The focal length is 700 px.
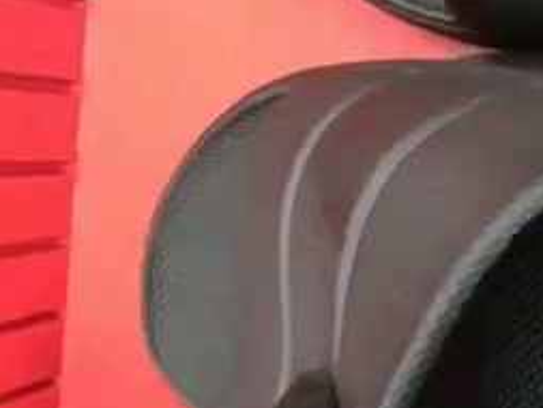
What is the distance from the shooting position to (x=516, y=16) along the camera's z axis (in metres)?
0.170

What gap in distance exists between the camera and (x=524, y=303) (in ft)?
0.447

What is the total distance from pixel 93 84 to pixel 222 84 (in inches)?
2.56

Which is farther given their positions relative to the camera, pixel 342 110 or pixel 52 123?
pixel 52 123

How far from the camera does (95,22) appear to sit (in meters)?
0.277

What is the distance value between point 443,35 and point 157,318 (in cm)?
11.3

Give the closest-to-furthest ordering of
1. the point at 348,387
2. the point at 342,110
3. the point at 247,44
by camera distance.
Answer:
the point at 348,387, the point at 342,110, the point at 247,44

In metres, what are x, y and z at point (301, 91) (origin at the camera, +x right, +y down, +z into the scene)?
(0.007, -0.026, 0.169)

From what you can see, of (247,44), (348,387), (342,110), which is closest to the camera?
(348,387)

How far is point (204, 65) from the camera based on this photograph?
24.6 centimetres

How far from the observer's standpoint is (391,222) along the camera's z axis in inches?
3.92

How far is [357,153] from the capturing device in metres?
0.124

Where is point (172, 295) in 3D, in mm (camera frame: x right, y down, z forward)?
(-27, 25, 185)

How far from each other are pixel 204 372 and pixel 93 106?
14.1 cm

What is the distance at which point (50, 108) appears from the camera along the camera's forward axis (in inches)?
10.88

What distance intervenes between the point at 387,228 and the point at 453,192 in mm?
13

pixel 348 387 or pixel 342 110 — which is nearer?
pixel 348 387

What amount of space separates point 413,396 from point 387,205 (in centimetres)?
3.3

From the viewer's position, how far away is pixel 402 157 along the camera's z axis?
110 mm

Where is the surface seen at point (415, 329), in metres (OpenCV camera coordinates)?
(0.017, 0.015, 0.079)

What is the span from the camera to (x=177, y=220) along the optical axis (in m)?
0.185

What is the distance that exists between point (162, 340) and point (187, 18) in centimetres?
11.9

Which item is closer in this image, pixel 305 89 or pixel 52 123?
pixel 305 89
